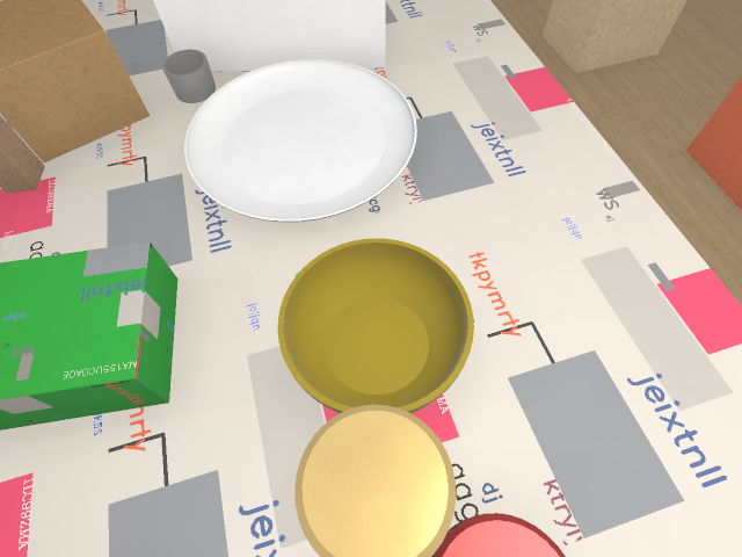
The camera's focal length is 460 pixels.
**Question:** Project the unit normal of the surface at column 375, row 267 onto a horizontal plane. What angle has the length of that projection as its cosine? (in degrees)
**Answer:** 29°.

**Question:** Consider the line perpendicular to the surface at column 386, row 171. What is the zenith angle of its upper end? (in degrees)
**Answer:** 20°.

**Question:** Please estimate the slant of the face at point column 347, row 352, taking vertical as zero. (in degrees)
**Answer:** 90°.

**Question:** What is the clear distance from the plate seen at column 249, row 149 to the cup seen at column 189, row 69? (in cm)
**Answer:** 2 cm.

